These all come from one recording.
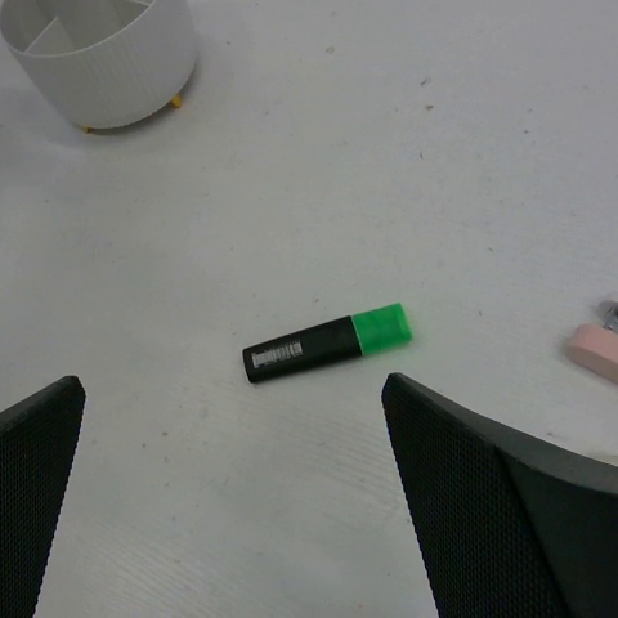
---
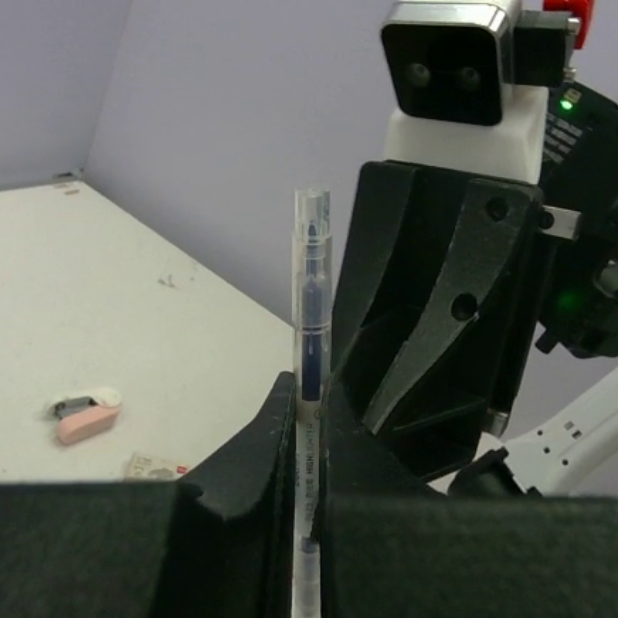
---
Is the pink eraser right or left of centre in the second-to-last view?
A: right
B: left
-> A
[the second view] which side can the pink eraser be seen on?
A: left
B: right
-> A
